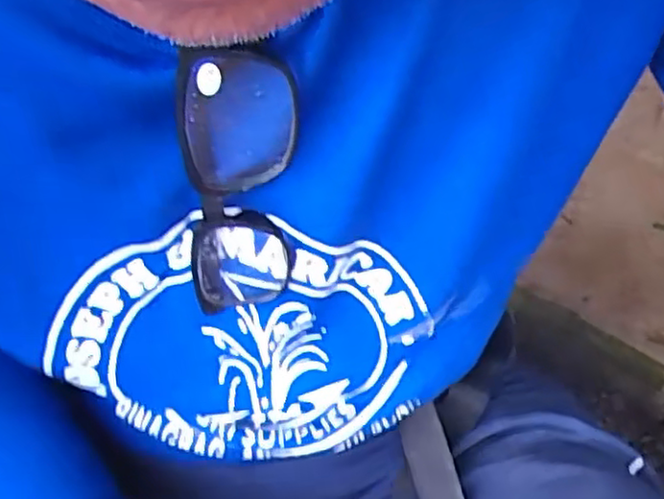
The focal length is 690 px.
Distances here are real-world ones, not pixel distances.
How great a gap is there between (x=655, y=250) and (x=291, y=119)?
31.58 inches

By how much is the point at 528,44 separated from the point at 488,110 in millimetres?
26

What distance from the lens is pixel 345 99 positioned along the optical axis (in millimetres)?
228

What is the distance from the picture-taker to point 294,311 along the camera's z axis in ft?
0.998

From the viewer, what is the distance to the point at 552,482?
1.256ft

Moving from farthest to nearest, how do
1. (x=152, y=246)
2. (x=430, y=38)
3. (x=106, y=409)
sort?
(x=106, y=409)
(x=152, y=246)
(x=430, y=38)

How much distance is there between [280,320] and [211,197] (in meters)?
0.084

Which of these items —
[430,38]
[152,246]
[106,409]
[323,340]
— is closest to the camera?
[430,38]

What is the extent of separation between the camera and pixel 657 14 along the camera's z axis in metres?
0.212

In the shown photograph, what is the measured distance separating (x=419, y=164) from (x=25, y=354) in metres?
0.193

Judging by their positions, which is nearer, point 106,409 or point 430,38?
point 430,38

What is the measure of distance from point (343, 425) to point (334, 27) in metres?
0.225

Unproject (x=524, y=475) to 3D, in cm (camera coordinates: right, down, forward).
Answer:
(10.9, 12.8, 38.8)

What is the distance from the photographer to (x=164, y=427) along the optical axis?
0.372 meters

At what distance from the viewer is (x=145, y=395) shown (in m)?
0.353

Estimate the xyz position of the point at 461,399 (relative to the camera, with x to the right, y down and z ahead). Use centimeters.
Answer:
(8.1, 9.4, 43.2)

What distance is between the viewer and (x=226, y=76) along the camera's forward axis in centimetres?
21.6

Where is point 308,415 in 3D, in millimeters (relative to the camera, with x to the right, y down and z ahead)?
(-13, 89, 366)

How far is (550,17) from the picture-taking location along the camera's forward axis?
21.4 cm

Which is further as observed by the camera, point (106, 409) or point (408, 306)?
point (106, 409)

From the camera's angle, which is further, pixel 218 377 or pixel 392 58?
pixel 218 377

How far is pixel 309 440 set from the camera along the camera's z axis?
364 mm

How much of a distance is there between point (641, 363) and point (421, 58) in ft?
2.296
